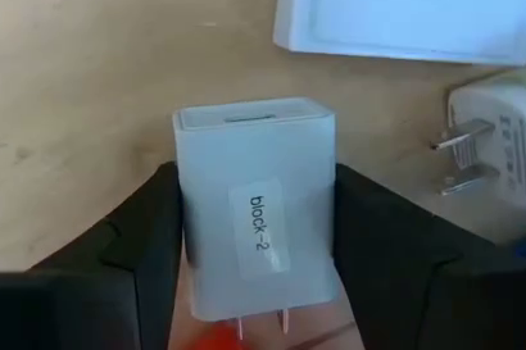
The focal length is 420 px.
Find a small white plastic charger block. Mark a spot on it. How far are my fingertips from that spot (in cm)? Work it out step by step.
Where the fingertips would meet: pixel (263, 186), depth: about 10.9 cm
Small white plastic charger block: pixel (255, 145), depth: about 9.2 cm
Forward = object depth - fingertip depth = 9.2 - 10.9 = -1.7 cm
Right of the fingertips: about -0.3 cm
Down from the fingertips: about -1.2 cm
Distance = sqrt(forward^2 + right^2 + down^2) = sqrt((-1.7)^2 + (-0.3)^2 + (-1.2)^2) = 2.1 cm
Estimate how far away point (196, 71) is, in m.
0.105
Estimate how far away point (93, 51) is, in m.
0.100
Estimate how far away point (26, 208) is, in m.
0.108
